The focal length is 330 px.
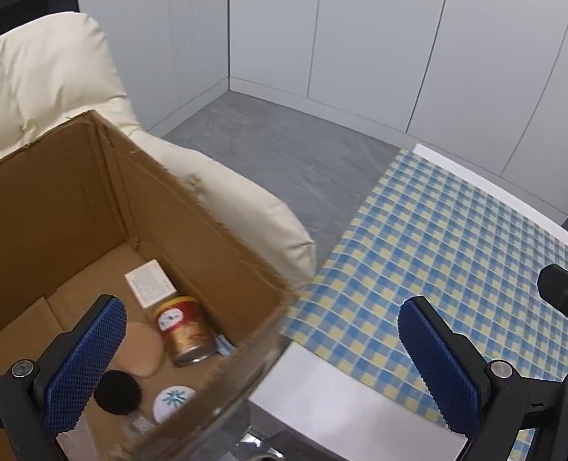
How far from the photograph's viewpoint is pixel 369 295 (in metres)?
0.379

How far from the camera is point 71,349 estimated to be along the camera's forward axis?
0.071 m

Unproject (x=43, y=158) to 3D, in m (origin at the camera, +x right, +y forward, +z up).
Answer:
(-0.239, 0.255, 0.068)

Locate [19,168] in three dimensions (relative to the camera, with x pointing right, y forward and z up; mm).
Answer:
(-256, 237, 56)

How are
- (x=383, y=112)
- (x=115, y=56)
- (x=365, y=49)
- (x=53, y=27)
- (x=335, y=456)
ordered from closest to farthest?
1. (x=335, y=456)
2. (x=53, y=27)
3. (x=115, y=56)
4. (x=365, y=49)
5. (x=383, y=112)

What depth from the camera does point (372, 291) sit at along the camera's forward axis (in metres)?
0.383

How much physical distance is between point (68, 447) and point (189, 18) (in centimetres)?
134.5

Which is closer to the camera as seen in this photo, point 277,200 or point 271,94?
point 277,200

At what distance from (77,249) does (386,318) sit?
39.5 centimetres

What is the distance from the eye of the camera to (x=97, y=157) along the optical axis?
0.311 m

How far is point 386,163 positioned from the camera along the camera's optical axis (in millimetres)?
1280

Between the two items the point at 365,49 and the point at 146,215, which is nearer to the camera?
the point at 146,215

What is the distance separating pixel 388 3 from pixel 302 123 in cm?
65.7

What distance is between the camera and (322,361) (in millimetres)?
325

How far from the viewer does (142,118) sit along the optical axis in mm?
1108

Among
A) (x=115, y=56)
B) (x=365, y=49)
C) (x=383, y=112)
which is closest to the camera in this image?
(x=115, y=56)

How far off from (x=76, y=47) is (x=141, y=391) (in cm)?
48.2

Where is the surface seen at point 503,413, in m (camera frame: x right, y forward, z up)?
(0.049, 0.052, -0.042)

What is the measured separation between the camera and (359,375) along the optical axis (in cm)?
31.7

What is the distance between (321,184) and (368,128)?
1.361 feet

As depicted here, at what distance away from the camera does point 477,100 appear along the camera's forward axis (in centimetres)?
102.2

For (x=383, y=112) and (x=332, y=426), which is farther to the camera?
(x=383, y=112)

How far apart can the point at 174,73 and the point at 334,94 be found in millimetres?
687
